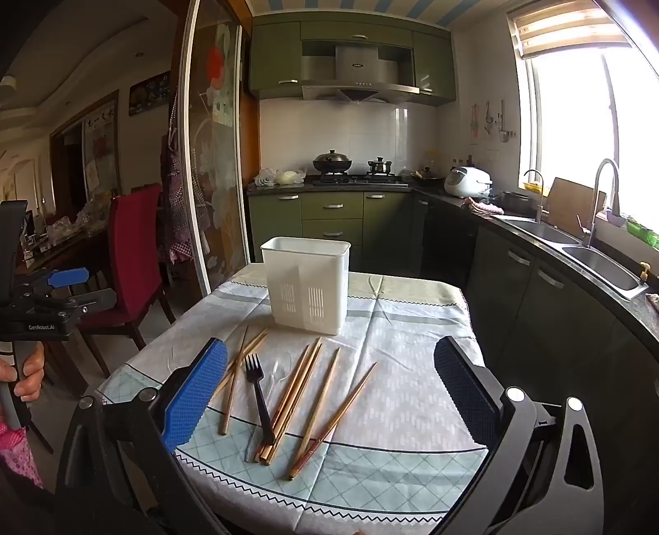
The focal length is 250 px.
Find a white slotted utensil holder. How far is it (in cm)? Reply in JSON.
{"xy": [306, 284], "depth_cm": 41.6}
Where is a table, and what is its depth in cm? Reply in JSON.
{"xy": [412, 370], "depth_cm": 36.2}
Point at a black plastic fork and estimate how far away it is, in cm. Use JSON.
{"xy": [259, 394], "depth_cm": 31.8}
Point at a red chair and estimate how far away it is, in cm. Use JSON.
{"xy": [132, 255], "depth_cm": 91.3}
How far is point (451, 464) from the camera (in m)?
0.210
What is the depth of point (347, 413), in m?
0.298
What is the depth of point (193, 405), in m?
0.075
